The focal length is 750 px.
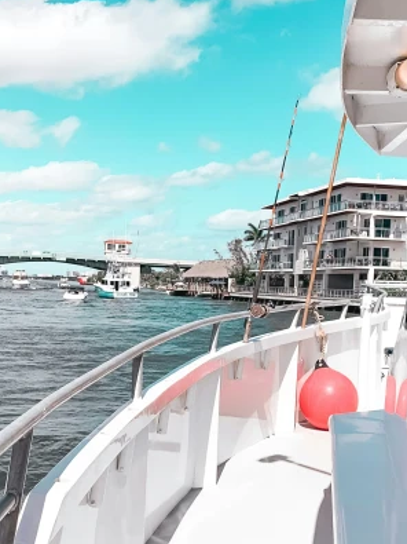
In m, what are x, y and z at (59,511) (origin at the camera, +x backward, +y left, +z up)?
(-2.11, 0.41, -0.69)

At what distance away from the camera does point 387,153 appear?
14.2 ft

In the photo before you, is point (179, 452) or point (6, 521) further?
point (179, 452)

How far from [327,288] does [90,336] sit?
3347cm

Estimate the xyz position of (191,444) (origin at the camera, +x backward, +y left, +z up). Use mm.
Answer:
(-4484, 73, -1046)

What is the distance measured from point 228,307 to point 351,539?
69394 millimetres

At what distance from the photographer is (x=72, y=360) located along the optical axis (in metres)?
23.6

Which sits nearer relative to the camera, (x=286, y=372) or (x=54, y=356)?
(x=286, y=372)

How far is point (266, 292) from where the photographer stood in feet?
208

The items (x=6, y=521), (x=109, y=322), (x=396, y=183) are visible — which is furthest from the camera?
(x=396, y=183)

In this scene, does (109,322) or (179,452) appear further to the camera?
(109,322)

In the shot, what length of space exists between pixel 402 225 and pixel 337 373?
57580 millimetres

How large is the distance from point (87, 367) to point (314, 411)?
54.0 feet

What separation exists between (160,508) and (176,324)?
132 ft

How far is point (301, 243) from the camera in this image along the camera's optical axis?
6568 centimetres

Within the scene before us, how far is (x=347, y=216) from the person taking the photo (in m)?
64.8

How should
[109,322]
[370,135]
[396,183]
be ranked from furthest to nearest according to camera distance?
[396,183], [109,322], [370,135]

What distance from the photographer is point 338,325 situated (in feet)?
23.5

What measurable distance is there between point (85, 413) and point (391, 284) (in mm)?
6983

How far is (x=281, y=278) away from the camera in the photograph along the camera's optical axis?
232ft

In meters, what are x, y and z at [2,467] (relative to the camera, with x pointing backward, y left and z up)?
(-10.13, 2.77, -2.68)

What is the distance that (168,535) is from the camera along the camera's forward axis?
12.3 feet

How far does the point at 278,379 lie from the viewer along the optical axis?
6.12m
